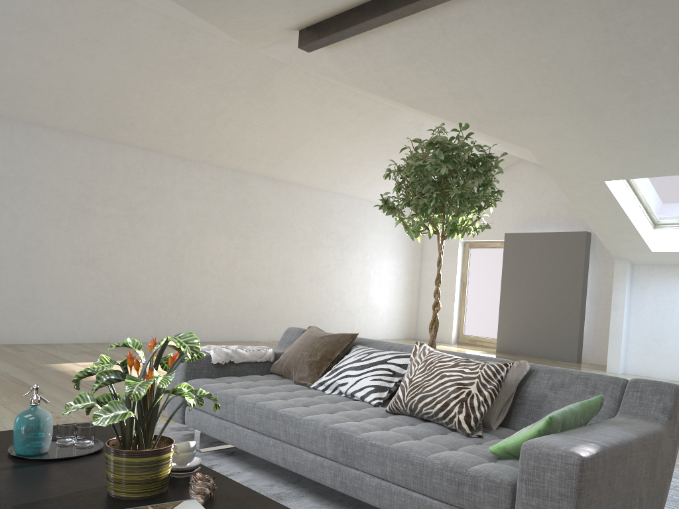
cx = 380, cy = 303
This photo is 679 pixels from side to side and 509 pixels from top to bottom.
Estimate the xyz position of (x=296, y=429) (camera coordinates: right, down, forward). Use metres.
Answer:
(-0.37, 0.55, 2.58)

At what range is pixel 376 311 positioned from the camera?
12.0 m

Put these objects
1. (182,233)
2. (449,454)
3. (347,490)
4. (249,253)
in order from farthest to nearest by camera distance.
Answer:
(249,253) → (182,233) → (347,490) → (449,454)

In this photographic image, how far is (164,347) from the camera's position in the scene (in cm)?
176

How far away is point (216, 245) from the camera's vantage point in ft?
30.5

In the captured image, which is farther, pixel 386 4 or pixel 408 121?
pixel 408 121

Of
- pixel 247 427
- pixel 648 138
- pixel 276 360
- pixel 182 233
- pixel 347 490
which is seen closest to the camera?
pixel 347 490

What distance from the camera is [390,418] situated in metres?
2.66

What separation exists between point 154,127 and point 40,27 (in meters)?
2.08

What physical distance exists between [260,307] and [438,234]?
265 inches

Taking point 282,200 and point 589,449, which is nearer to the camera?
point 589,449

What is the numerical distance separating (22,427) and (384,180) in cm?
943

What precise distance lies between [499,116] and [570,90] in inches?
37.0

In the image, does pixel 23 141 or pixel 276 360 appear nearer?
pixel 276 360

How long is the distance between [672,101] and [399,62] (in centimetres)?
271

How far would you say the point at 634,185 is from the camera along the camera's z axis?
7.58 m

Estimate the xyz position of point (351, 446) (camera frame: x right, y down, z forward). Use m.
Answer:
(-0.11, 0.57, 2.33)

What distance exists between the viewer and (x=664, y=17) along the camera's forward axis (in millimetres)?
4656

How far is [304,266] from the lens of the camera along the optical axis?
34.7ft

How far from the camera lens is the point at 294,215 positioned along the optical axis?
10355mm

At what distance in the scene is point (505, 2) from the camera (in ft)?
16.5

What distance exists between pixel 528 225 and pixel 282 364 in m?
8.46

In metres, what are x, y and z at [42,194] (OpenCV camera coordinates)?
(-4.30, -1.38, 7.48)
